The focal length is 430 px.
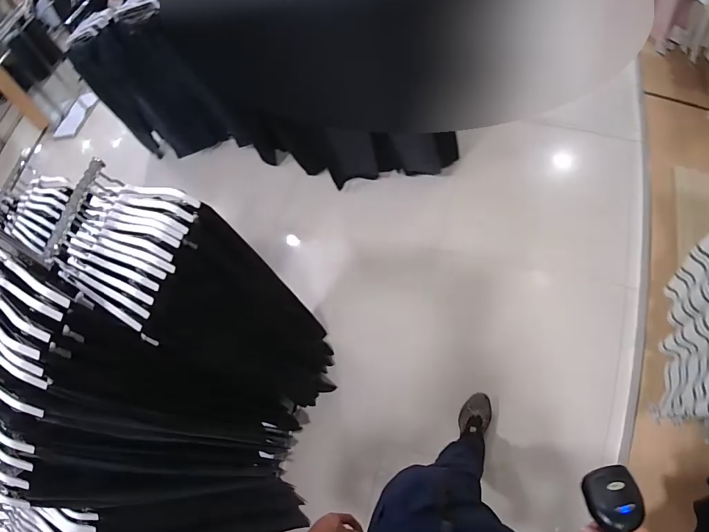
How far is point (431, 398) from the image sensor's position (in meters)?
1.483

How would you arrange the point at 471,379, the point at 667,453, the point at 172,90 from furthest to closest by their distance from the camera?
1. the point at 172,90
2. the point at 471,379
3. the point at 667,453

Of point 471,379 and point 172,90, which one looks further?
point 172,90

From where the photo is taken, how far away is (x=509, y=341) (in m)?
1.548

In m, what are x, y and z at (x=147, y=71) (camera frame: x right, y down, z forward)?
(-1.185, -1.051, 1.962)

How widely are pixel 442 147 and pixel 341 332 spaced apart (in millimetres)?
963

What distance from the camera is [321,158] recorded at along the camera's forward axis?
2.043 metres

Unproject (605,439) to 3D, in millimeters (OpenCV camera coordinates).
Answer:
(892, 641, 1255)

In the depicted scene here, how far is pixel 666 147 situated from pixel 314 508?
2.139 m

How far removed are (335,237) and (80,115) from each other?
4.141 meters

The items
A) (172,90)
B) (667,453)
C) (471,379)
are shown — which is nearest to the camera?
(667,453)

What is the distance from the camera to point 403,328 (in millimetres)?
1681

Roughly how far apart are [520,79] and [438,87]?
0.446 meters

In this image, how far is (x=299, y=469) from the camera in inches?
59.58

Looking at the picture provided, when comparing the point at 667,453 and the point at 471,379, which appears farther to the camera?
the point at 471,379

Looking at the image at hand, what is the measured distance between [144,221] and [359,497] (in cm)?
121.2

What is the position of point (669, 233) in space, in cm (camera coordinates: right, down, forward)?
(120.2, -14.8, 130.9)

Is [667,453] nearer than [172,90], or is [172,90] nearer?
[667,453]

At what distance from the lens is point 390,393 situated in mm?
1549

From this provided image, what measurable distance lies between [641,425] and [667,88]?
1.714m

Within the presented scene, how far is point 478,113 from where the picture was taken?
186.2 centimetres

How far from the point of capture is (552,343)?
1.510 metres

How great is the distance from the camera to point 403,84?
174.4 centimetres
